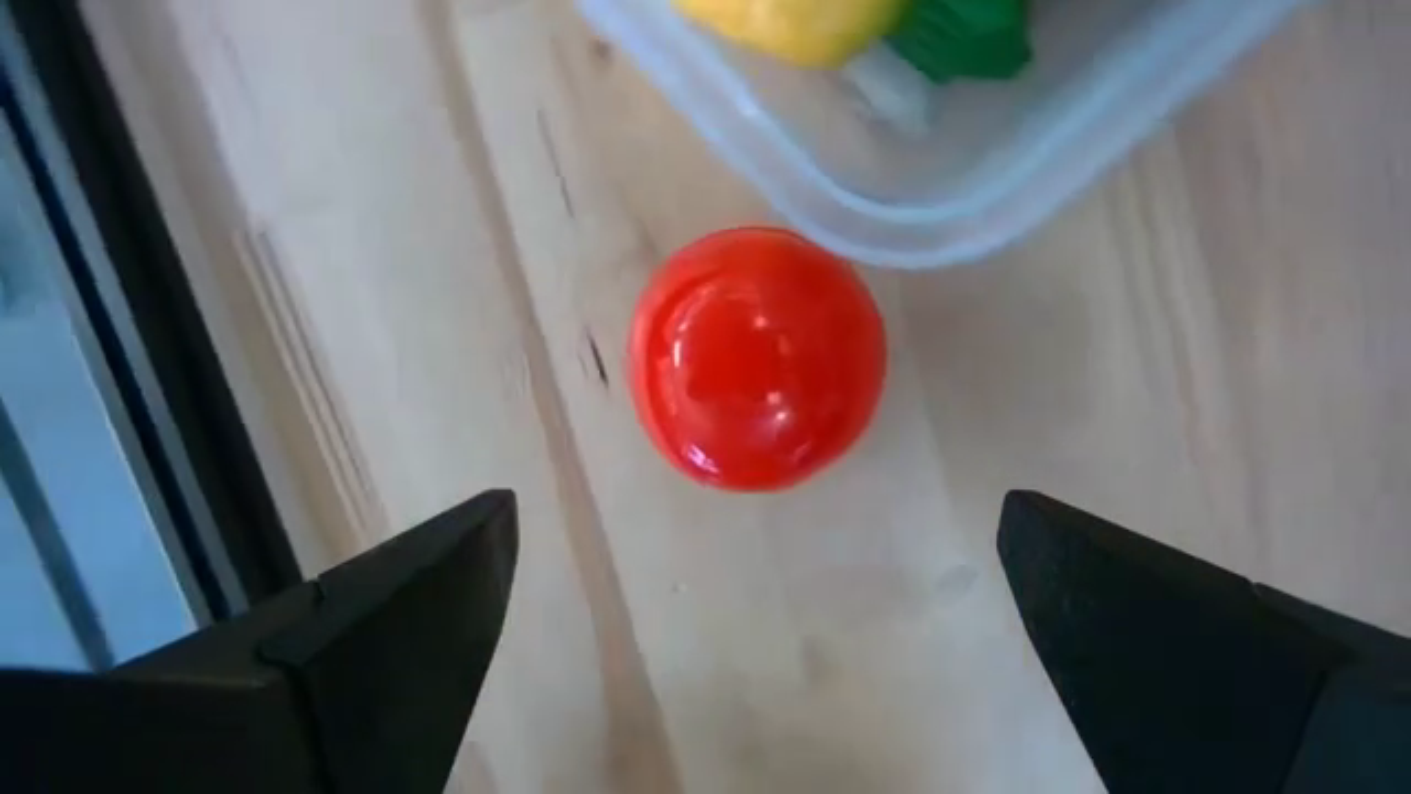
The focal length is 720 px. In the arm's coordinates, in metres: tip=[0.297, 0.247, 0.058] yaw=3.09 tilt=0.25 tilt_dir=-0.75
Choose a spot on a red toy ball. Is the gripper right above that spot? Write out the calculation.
Red toy ball: at (757, 360)
Where the gripper would land: (795, 469)
Offset right in the image ≈ -0.007 m
Offset up in the image ≈ 0.022 m
Image right, in the arm's axes = (cos(yaw), sin(yaw)) = (cos(3.09), sin(3.09)) = (-0.999, 0.052)
Image up, in the arm's axes = (-sin(yaw), cos(yaw)) = (-0.052, -0.999)
Move = offset right × image right + offset up × image up = -0.007 × (-0.999, 0.052) + 0.022 × (-0.052, -0.999) = (0.006, -0.022) m
New position = tip + move = (0.297, 0.247) + (0.006, -0.022) = (0.303, 0.225) m
Distance to move = √(0.006² + (-0.022)²) = 0.023 m
Lined up (within 0.02 m)? 0.023 ≥ 0.02, so no
